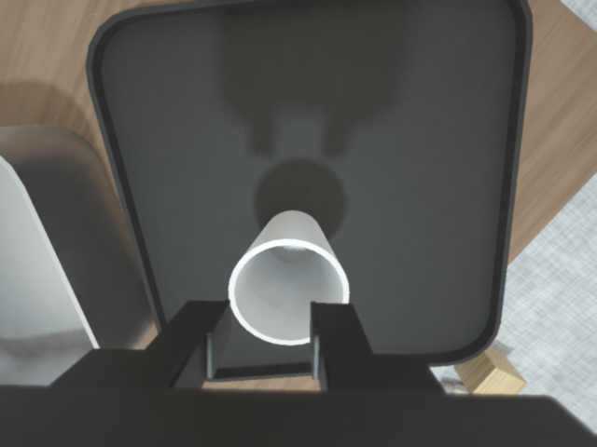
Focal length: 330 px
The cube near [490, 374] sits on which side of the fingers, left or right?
Right

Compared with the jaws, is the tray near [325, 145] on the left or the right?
Right

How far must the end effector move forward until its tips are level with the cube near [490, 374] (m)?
About 0.128 m

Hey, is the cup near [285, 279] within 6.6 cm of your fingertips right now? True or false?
False

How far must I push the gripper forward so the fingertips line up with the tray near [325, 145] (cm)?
About 12.5 cm

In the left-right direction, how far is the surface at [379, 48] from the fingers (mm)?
Right 64 mm

